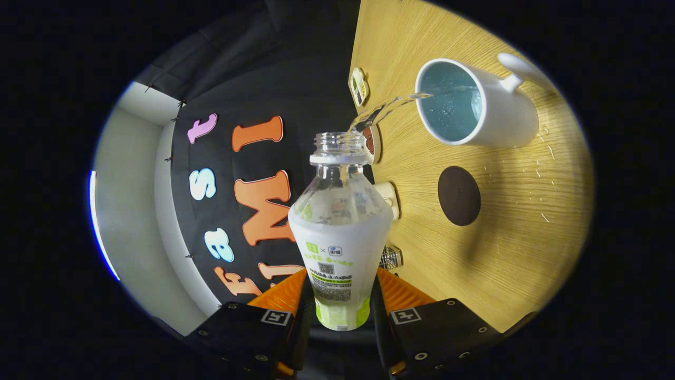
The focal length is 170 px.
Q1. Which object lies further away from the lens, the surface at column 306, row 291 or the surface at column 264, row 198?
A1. Between the surface at column 306, row 291 and the surface at column 264, row 198, the one lying at greater depth is the surface at column 264, row 198.

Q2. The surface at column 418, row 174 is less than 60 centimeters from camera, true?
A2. yep

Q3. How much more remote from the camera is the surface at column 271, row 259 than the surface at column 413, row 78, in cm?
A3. Along the depth axis, the surface at column 271, row 259 lies beyond the surface at column 413, row 78 by 52.5 centimeters.

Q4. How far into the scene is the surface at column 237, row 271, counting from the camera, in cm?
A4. In camera coordinates, the surface at column 237, row 271 has a depth of 77.5 centimeters.

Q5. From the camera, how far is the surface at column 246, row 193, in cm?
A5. The surface at column 246, row 193 appears at a camera distance of 75.4 centimeters.

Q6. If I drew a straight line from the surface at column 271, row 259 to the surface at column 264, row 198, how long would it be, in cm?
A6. The actual distance between the surface at column 271, row 259 and the surface at column 264, row 198 is close to 35.4 centimeters.

